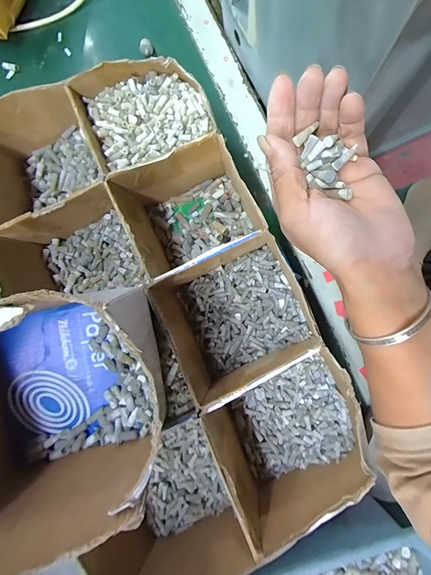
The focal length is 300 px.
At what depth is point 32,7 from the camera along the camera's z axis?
0.460m

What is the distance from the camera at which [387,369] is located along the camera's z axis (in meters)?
0.193

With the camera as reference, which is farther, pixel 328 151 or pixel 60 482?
pixel 60 482

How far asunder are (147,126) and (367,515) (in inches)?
18.10

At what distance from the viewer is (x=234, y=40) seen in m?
0.396

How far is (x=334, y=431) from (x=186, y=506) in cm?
19.0

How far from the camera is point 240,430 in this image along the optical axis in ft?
1.293

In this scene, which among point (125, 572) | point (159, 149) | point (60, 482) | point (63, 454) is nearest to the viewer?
point (60, 482)

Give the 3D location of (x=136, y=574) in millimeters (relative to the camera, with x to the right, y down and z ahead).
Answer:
(-73, 286, 387)

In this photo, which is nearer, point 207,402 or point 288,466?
point 207,402

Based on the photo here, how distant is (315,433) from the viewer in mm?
361

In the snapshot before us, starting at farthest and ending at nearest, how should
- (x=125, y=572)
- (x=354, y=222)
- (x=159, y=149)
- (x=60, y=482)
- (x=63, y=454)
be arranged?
(x=125, y=572), (x=159, y=149), (x=63, y=454), (x=60, y=482), (x=354, y=222)

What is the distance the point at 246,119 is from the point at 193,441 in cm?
43.5

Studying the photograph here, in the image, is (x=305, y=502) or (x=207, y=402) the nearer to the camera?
(x=207, y=402)

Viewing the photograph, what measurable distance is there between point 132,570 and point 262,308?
0.298m

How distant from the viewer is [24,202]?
0.399 meters

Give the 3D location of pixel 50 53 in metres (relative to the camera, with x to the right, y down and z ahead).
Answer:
(-0.263, -0.384, 0.463)

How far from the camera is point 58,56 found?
46.1 cm

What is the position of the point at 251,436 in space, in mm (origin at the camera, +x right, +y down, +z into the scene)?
(50, 170, 394)

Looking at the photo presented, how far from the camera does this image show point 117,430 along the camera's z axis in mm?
303

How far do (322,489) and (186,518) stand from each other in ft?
0.510

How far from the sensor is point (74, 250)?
409 millimetres

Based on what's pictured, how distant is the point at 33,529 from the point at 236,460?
20.4cm
